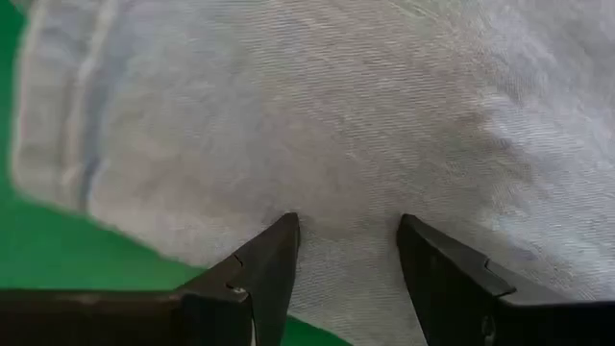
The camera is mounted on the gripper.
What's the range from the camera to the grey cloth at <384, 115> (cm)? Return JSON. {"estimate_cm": 10.6}
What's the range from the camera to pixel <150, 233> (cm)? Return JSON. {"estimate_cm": 11.5}
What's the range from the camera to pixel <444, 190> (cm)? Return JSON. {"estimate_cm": 10.6}
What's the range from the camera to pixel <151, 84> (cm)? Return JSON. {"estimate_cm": 11.5}
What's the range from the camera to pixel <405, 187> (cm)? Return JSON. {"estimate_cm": 10.8}
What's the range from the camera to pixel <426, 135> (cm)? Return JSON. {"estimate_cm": 10.5}
